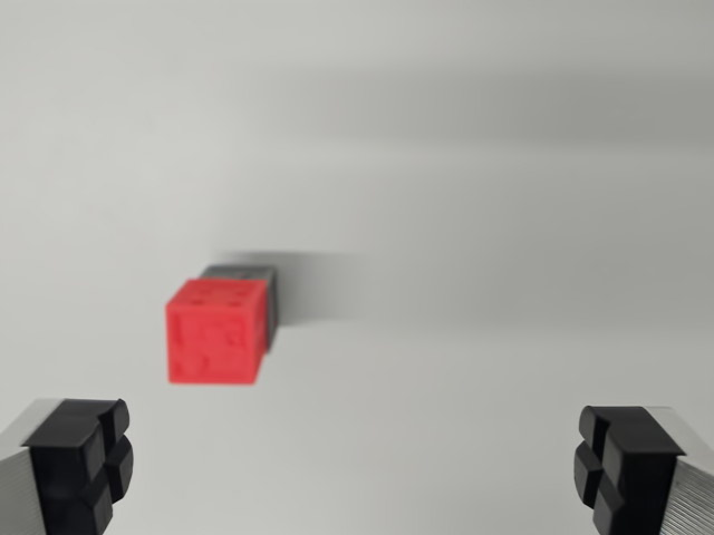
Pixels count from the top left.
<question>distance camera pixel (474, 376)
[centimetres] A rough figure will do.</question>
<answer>The depth is 48 centimetres.</answer>
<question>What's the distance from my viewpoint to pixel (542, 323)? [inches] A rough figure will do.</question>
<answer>Maybe 19 inches.</answer>
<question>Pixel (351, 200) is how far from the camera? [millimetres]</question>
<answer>About 441 millimetres.</answer>
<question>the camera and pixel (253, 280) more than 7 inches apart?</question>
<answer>yep</answer>
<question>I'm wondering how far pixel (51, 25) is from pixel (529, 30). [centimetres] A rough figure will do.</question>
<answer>~34 centimetres</answer>
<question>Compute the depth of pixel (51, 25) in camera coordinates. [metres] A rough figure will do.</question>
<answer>About 0.41 metres from the camera.</answer>
